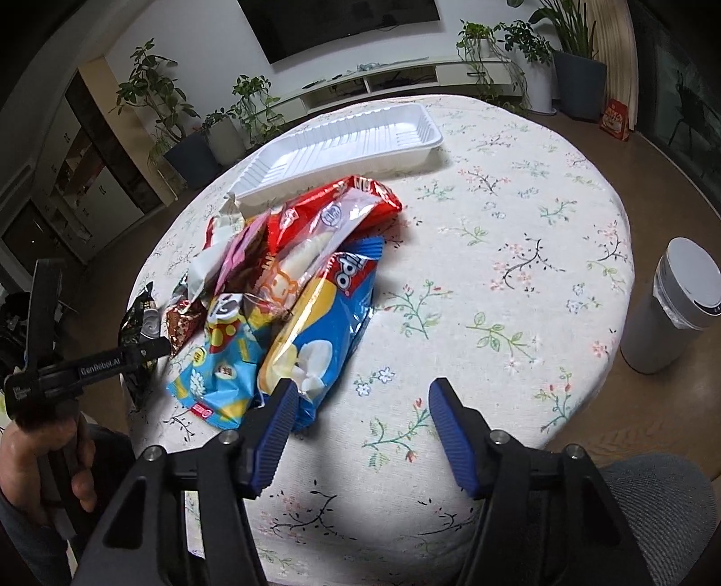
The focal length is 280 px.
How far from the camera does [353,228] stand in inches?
6.78

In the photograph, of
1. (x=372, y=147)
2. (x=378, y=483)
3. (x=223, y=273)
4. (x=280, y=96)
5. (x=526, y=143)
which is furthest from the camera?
(x=280, y=96)

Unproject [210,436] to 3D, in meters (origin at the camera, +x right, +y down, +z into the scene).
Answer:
(-0.099, 0.081, 0.149)

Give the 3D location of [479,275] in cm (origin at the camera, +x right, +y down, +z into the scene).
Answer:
(7.7, -2.4, 16.9)

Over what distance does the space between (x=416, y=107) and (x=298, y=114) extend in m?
1.81

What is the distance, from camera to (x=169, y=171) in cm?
204.4

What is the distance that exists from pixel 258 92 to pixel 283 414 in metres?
2.31

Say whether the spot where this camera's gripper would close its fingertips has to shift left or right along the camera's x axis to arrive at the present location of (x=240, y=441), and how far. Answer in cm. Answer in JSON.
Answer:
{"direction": "left", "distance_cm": 3.7}

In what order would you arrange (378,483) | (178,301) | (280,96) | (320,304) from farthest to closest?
(280,96) > (178,301) > (320,304) > (378,483)

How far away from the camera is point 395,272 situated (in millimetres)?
193

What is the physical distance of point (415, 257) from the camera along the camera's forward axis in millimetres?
195

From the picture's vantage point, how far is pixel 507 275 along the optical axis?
0.532 ft

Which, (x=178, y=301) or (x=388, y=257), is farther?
(x=178, y=301)

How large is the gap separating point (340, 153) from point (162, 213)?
289.2 centimetres

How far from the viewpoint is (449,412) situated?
0.09 m

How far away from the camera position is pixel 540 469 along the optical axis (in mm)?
55

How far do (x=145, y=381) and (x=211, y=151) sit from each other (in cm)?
250.0

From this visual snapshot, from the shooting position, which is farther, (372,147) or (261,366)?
(372,147)

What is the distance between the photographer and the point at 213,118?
5.163ft

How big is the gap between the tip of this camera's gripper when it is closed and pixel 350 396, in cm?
2.3

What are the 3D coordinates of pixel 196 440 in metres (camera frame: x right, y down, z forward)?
(-0.111, 0.086, 0.149)

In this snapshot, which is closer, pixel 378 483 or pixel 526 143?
pixel 378 483

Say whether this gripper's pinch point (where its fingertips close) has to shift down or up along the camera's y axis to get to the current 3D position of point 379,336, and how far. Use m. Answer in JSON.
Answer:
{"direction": "up", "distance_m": 0.023}

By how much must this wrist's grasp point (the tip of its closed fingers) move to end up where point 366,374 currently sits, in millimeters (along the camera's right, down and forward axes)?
(2, -1, 25)

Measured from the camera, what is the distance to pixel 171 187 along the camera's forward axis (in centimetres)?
219.5

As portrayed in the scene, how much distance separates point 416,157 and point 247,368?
9.90 inches

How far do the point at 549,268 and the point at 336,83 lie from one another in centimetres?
204.5
